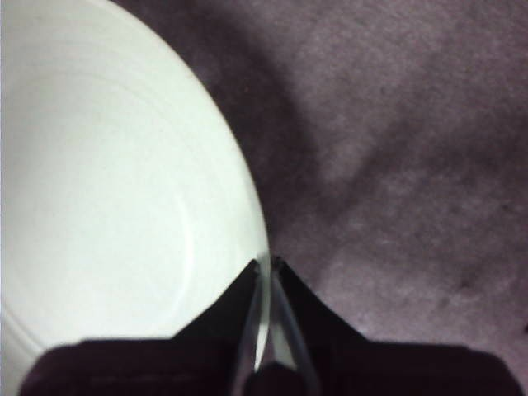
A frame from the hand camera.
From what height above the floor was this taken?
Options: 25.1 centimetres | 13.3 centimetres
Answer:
13.3 centimetres
